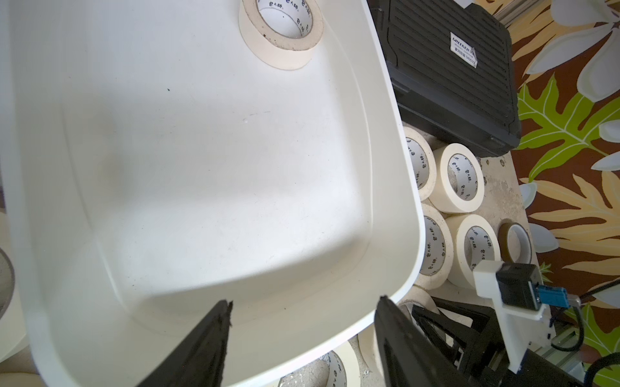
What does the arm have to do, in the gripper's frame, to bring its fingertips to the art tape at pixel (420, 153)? right 18.9 cm, down 2.5 cm, forward 28.6 cm
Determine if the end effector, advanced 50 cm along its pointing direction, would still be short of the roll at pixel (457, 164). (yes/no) no
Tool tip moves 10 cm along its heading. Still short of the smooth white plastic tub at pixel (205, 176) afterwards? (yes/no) yes
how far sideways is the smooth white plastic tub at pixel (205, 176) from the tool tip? left 11.7 cm
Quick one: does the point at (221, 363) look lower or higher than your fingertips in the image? lower
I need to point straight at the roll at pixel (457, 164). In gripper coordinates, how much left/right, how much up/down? right 29.0 cm, down 6.0 cm
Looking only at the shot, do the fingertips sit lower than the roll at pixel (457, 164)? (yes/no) yes
